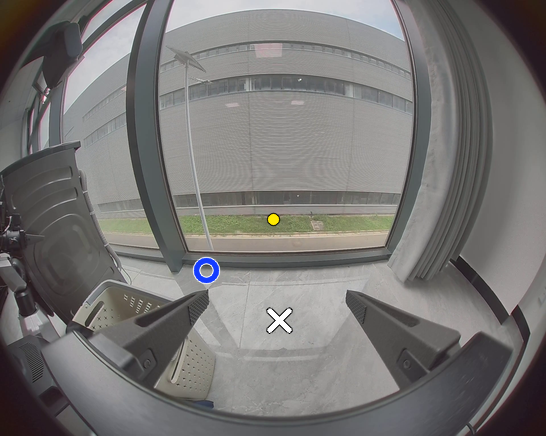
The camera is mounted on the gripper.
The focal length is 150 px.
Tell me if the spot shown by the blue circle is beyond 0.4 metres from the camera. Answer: yes
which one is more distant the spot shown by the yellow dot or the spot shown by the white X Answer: spot shown by the yellow dot
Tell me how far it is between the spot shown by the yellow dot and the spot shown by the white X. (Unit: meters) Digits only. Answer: 0.518
